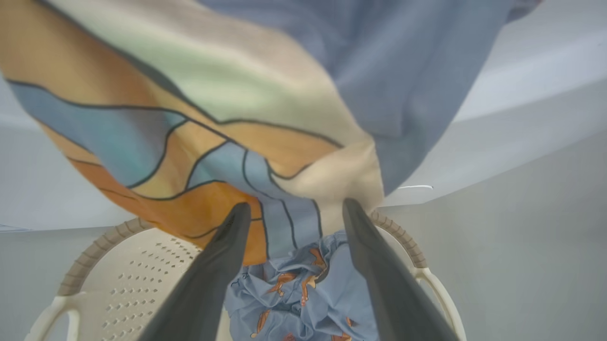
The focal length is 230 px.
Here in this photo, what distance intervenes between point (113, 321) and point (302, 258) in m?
0.176

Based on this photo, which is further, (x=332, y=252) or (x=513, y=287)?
(x=513, y=287)

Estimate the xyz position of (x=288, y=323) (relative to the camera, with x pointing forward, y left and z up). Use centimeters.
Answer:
(26.2, 1.5, -18.3)

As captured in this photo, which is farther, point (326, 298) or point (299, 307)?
point (299, 307)

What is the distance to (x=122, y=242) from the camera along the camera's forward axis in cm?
17.0

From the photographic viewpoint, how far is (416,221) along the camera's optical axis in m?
0.387

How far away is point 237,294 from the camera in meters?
0.254

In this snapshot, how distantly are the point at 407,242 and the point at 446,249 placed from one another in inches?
8.64

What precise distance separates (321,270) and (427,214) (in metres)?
0.267

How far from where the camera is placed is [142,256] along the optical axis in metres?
0.203

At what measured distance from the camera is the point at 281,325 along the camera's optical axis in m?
0.260

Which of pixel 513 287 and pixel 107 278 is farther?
pixel 513 287

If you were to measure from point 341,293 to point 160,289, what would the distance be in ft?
0.675

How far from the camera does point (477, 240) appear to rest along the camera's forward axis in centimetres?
39.0

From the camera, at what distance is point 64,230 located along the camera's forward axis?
0.915ft

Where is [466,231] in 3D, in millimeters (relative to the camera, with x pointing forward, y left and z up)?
(398, -287, -120)

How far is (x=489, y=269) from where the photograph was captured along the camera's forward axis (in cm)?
37.5

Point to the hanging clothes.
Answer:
(214, 118)
